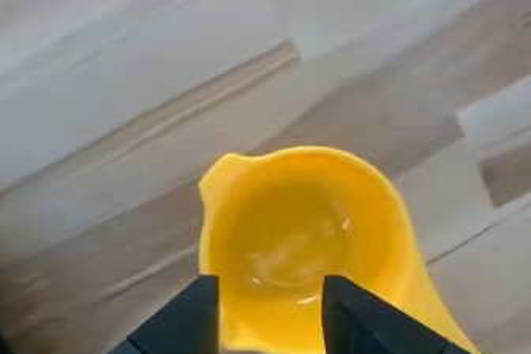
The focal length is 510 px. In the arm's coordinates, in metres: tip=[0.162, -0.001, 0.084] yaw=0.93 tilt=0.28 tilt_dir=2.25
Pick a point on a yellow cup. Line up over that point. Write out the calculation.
Yellow cup: at (307, 220)
Going straight down, the gripper lands at: (242, 242)
Offset right in the image ≈ 0.025 m
Offset up in the image ≈ 0.008 m
Image right, in the arm's axes = (cos(yaw), sin(yaw)) = (cos(0.93), sin(0.93)) = (0.598, 0.802)
Image up, in the arm's axes = (-sin(yaw), cos(yaw)) = (-0.802, 0.598)
Move = offset right · image right + offset up · image up = 0.025 · (0.598, 0.802) + 0.008 · (-0.802, 0.598) = (0.009, 0.025) m
New position = tip + move = (0.162, -0.001) + (0.009, 0.025) = (0.171, 0.024) m
Distance to move = √(0.009² + 0.025²) = 0.027 m
Lined up to begin with (within 0.02 m)? 0.027 ≥ 0.02, so no
